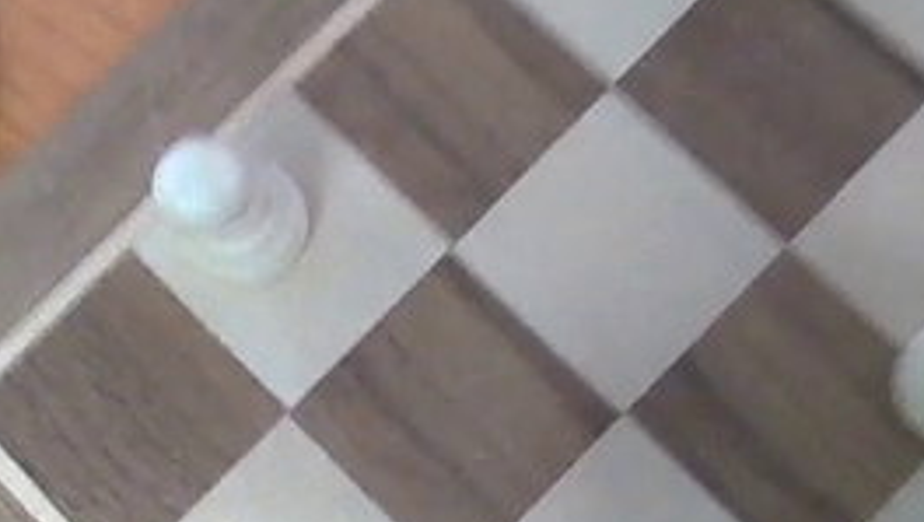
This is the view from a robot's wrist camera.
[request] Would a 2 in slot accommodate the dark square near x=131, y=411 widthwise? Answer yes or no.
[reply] Yes.
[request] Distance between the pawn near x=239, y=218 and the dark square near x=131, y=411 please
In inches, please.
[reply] 1.4
